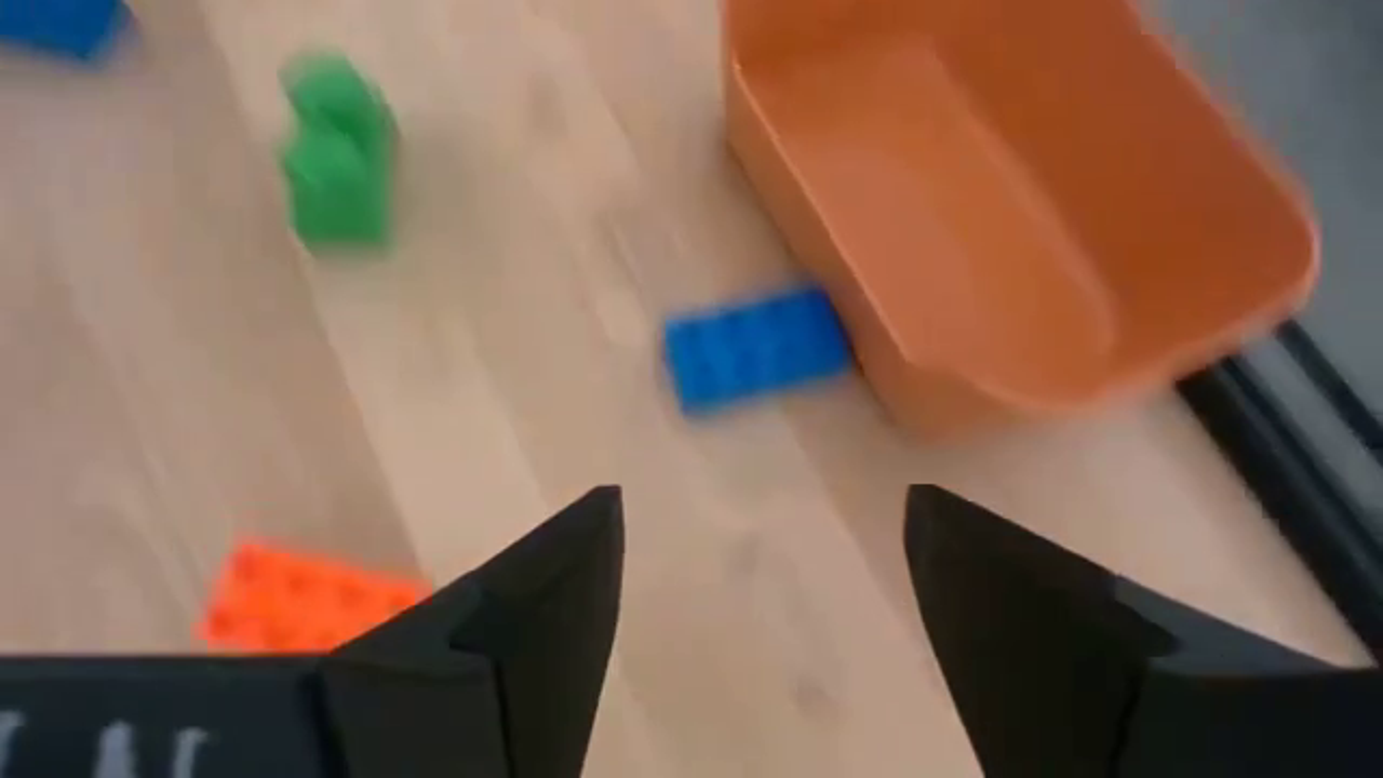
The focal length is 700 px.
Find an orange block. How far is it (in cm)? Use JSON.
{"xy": [294, 604], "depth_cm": 20.3}
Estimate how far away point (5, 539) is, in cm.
21.7
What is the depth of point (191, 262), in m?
0.255
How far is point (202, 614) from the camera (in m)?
0.217
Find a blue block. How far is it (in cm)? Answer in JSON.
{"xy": [746, 349], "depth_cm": 24.9}
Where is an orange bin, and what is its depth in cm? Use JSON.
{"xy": [1049, 230], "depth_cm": 30.3}
